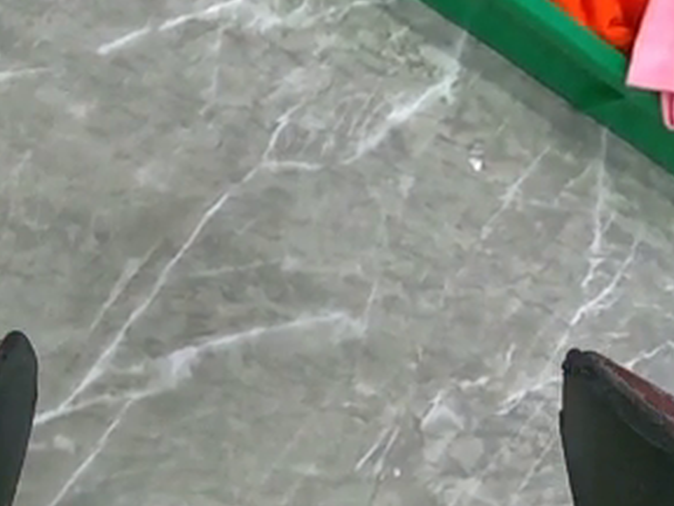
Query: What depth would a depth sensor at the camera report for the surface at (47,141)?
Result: 355 mm.
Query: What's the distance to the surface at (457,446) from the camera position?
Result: 449 mm.
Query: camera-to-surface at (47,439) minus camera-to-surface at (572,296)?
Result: -148 mm.
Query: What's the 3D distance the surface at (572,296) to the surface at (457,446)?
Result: 109 mm.
